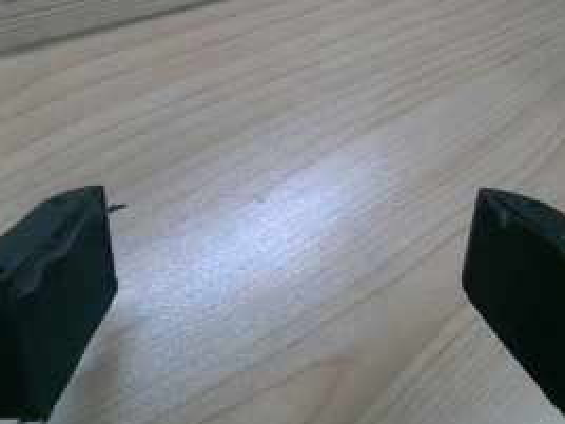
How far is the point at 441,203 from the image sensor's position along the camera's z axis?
6.48 inches

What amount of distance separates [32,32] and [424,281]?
0.525ft

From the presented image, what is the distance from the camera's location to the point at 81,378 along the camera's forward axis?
0.108m

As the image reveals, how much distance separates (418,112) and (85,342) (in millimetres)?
151

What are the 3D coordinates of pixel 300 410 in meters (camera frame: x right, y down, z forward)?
(0.004, 0.051, 0.116)

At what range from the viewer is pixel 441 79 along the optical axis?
0.202m

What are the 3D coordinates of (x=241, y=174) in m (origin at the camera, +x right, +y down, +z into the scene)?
(-0.014, -0.012, 0.150)

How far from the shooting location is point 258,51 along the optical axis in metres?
0.183

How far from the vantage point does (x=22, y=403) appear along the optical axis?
0.224 ft

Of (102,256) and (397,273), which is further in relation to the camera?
(397,273)

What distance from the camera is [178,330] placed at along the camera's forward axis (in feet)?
0.392

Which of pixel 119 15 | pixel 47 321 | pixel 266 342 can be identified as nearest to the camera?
pixel 47 321

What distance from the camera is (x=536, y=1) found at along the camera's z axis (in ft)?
0.850

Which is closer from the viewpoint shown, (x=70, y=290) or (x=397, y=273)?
(x=70, y=290)

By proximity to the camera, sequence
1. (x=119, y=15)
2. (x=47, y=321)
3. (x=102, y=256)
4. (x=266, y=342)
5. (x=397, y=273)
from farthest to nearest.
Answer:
(x=119, y=15) → (x=397, y=273) → (x=266, y=342) → (x=102, y=256) → (x=47, y=321)

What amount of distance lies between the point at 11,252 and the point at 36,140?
3.16 inches

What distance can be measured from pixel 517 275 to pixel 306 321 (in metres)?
0.060

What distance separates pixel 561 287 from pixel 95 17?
0.173 m

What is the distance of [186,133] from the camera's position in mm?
153

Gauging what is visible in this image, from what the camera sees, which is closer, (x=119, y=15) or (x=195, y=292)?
(x=195, y=292)

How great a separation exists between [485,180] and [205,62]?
4.52 inches

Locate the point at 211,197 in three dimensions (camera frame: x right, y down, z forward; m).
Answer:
(-0.022, -0.005, 0.143)

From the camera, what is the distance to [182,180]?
144 millimetres
